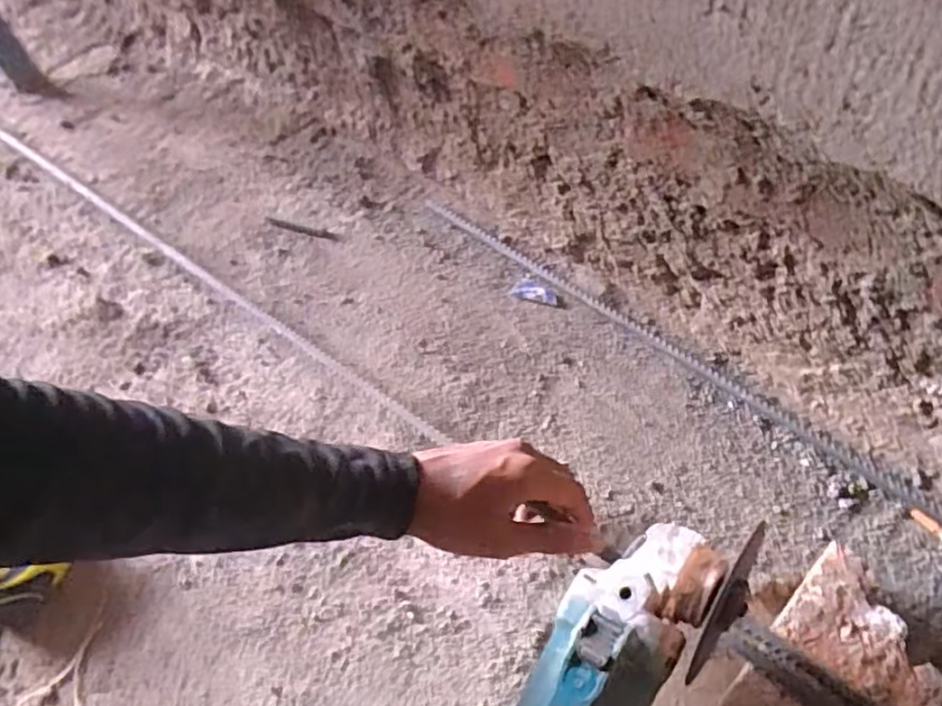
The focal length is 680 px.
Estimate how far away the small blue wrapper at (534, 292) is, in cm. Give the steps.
Edges: (509, 292), (566, 306)
Real size ≈ 5.4 cm
Size in the image = sqrt((566 - 509)^2 + (306 - 292)^2) = 59 px
Distance from the camera = focal length * real size / size in the image = 680 * 5.4 / 59 = 62.2 cm
